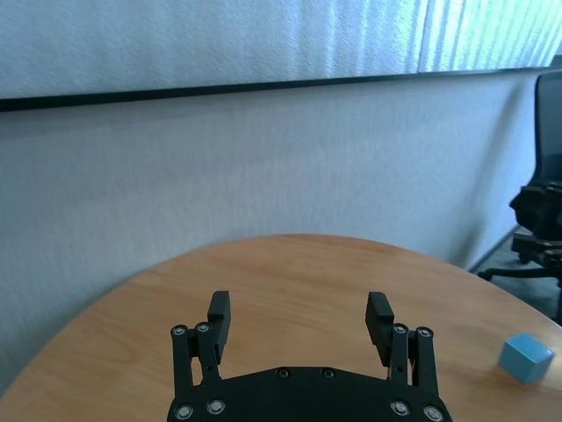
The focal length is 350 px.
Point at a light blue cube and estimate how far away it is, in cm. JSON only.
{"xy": [527, 357], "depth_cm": 32.2}
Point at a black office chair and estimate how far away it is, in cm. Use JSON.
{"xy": [540, 221], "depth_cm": 137.6}
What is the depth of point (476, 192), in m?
1.45
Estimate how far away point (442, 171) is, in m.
1.13
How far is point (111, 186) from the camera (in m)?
0.44
